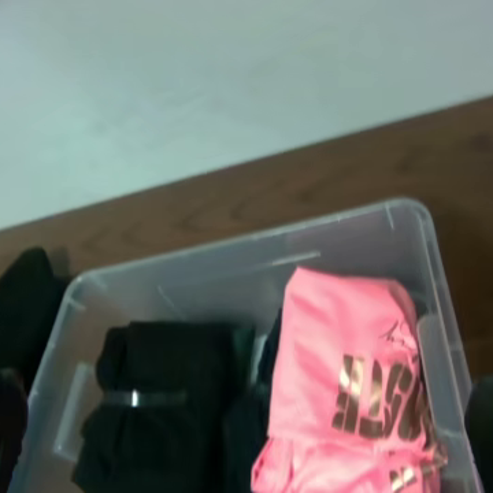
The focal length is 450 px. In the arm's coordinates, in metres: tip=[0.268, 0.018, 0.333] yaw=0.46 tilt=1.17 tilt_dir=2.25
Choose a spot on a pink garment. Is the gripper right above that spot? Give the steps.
Pink garment: at (349, 444)
Spot straight below the gripper: below the image
Error right in the image ≈ -0.049 m
Error up in the image ≈ 0.065 m
Image right, in the arm's axes = (cos(yaw), sin(yaw)) = (cos(0.46), sin(0.46)) = (0.896, 0.444)
Image up, in the arm's axes = (-sin(yaw), cos(yaw)) = (-0.444, 0.896)
Move = error right × image right + error up × image up = -0.049 × (0.896, 0.444) + 0.065 × (-0.444, 0.896) = (-0.073, 0.036) m
New position = tip + move = (0.268, 0.018) + (-0.073, 0.036) = (0.195, 0.054) m
Length of the move = √((-0.073)² + 0.036²) = 0.081 m
Lined up (within 0.02 m)? 0.081 ≥ 0.02, so no
